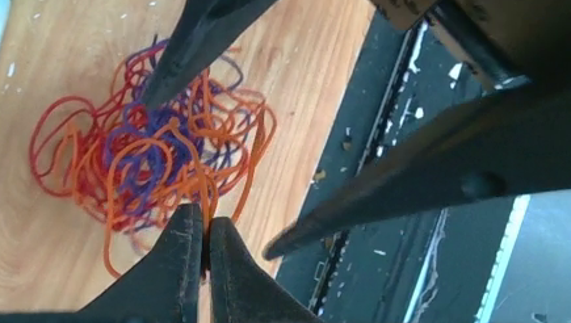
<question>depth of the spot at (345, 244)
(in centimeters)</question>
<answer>About 40.9cm from the camera.</answer>
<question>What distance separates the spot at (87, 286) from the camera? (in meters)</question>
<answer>It's about 0.348m away.</answer>
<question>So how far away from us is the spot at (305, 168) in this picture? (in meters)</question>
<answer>The spot at (305, 168) sits about 0.398m away.</answer>
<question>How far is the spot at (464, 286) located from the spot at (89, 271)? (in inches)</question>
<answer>10.5in</answer>
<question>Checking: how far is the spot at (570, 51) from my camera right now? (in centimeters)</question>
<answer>11.9cm or so.</answer>
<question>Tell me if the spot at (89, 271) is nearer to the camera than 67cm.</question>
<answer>yep</answer>
